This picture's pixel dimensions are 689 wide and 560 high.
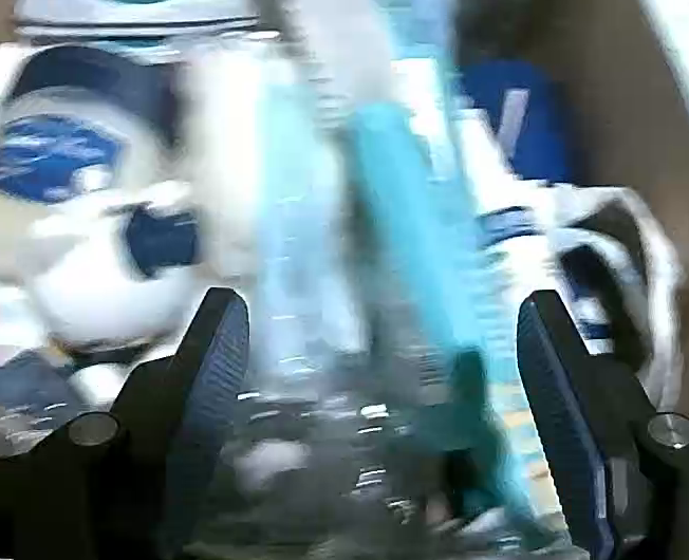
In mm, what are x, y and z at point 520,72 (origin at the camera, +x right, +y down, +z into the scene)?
(72, -83, 250)

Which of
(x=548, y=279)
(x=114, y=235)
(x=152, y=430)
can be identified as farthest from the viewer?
(x=548, y=279)

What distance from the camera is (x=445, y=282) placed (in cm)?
16.2

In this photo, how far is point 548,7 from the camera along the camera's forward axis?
256 mm

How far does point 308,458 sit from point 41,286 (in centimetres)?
7.8

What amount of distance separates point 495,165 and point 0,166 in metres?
0.17

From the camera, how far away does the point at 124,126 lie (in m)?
0.19

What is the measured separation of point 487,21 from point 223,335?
0.22 metres

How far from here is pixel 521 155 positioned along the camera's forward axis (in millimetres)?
233

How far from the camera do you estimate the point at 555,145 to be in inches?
9.42

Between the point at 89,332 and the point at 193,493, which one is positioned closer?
the point at 193,493

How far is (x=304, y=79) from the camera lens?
0.19 m

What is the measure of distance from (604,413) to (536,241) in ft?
0.40

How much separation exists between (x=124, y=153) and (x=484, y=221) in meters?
0.11

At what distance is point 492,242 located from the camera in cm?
19.8

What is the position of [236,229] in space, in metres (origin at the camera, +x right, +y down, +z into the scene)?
(-0.029, -0.013, 0.172)

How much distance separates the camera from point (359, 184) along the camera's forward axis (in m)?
0.17

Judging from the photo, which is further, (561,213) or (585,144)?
(585,144)

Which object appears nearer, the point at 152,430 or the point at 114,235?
the point at 152,430

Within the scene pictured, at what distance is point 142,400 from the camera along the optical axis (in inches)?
3.57

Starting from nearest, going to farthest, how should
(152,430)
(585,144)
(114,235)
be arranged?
(152,430)
(114,235)
(585,144)

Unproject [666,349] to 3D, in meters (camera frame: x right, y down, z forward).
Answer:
(0.097, 0.025, 0.183)

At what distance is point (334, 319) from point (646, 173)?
118 mm
